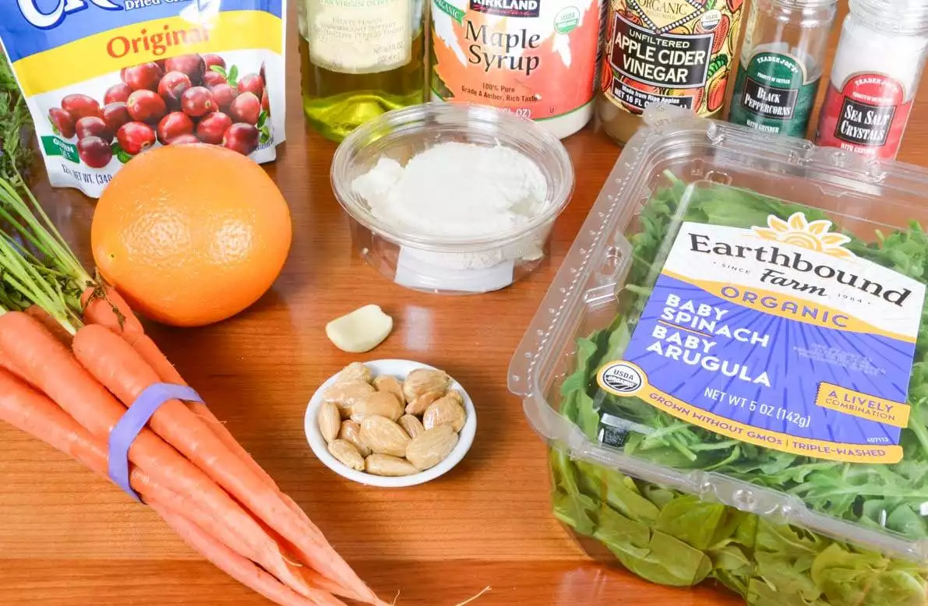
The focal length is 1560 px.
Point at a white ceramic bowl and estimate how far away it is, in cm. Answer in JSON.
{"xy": [378, 479], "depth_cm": 61.4}
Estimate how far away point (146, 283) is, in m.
0.660
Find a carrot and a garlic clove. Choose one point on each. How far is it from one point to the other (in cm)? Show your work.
Carrot: at (209, 453), depth: about 60.7 cm
Garlic clove: at (360, 329), depth: about 69.4 cm
Difference across the image: about 7.1 cm
Depth difference = 69.4 - 60.7 = 8.7 cm
Straight-line distance = sqrt(difference across the image^2 + depth difference^2) = sqrt(7.1^2 + 8.7^2) = 11.2 cm
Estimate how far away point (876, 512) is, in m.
0.556
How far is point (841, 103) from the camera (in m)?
0.747
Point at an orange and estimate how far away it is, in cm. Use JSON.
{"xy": [190, 233], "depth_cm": 65.2}
